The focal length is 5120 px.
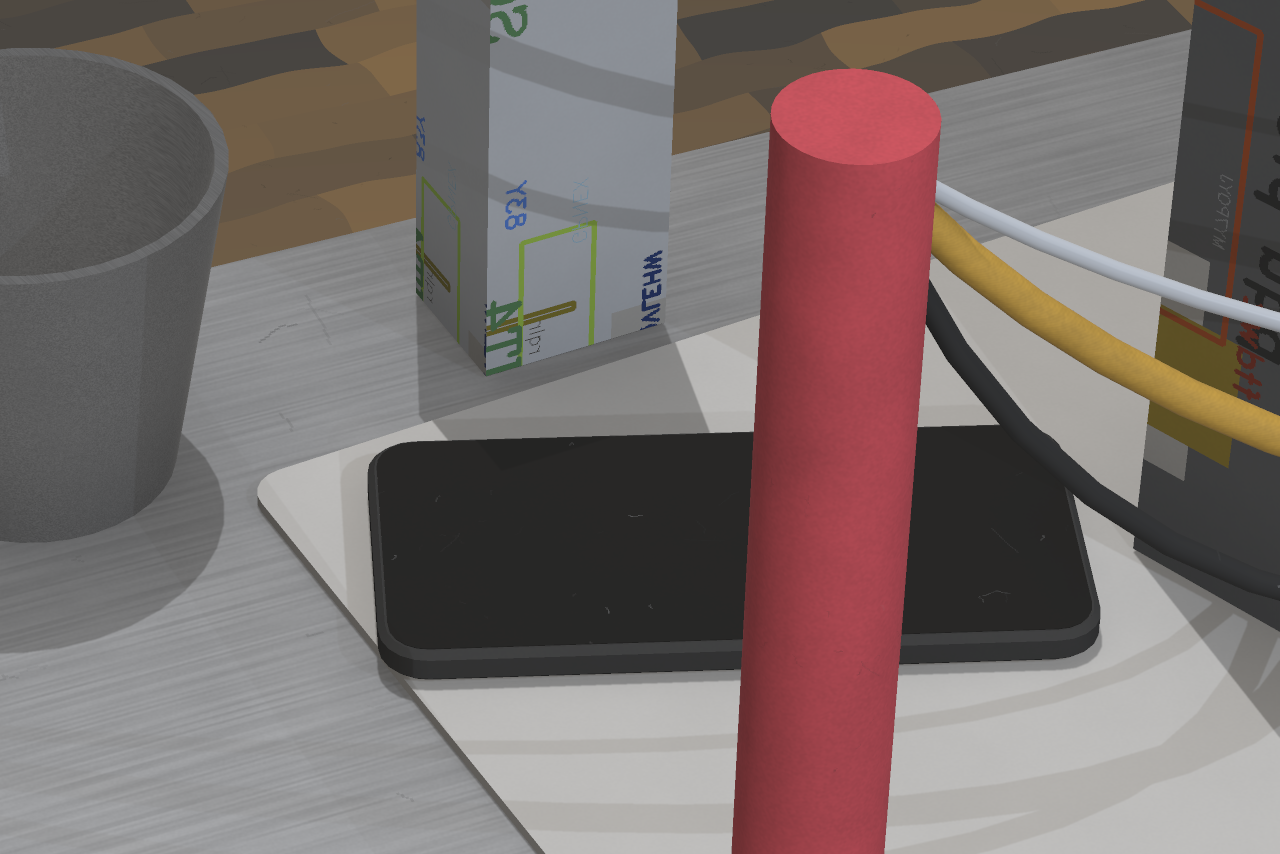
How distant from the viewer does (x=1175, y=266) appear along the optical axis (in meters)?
1.08

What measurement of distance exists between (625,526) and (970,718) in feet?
0.30

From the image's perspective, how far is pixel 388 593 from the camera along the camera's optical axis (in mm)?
1101

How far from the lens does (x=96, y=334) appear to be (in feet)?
3.56

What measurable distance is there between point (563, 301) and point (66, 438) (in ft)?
0.43

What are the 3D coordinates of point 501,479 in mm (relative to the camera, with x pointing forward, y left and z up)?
(1133, 31, -12)

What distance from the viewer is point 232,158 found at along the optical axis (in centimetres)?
287.3

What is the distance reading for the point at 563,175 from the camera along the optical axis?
1.16 meters

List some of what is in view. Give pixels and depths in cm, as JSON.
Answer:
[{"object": "phone", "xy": [673, 554], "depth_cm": 111.4}]

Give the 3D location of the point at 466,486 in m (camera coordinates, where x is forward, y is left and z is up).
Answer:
(1.131, 0.038, -0.013)

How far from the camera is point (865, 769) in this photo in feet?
2.82

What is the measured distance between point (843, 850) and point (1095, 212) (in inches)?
15.49

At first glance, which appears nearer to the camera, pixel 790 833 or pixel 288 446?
pixel 790 833

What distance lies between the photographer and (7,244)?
3.796 feet

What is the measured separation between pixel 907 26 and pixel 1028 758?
194.8 centimetres

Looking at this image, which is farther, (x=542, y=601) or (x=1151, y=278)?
(x=542, y=601)

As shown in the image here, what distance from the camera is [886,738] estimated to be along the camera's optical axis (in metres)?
0.86

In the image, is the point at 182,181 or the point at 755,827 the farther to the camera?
the point at 182,181
